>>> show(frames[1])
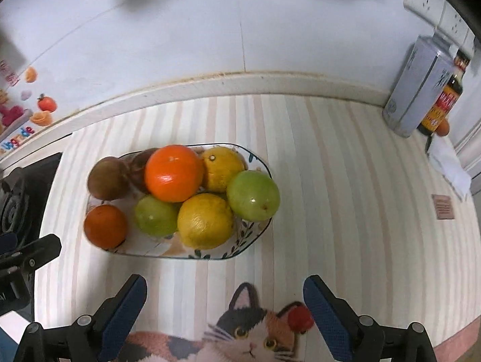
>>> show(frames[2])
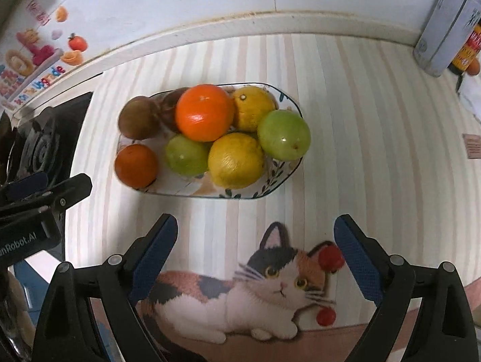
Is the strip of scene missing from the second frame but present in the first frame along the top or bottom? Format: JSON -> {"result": "top"}
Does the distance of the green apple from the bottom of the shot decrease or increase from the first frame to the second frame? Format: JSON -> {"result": "increase"}
